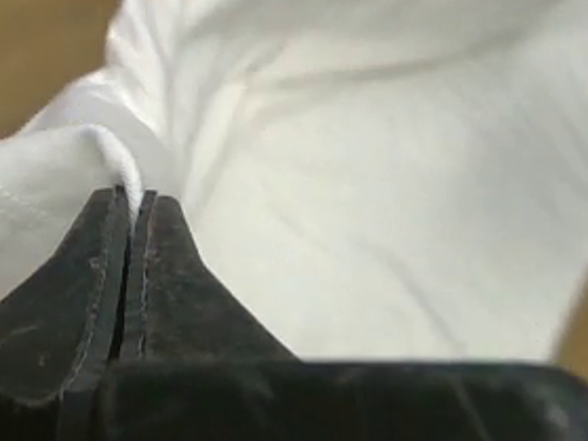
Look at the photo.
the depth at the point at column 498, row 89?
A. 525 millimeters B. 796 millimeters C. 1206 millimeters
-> A
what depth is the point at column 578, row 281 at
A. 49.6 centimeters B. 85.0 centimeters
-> A
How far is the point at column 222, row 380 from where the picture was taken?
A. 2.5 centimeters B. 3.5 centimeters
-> B
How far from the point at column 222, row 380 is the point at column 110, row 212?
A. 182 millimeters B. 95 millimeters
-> B
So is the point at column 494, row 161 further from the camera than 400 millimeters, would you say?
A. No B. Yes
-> B
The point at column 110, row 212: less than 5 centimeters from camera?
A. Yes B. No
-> B
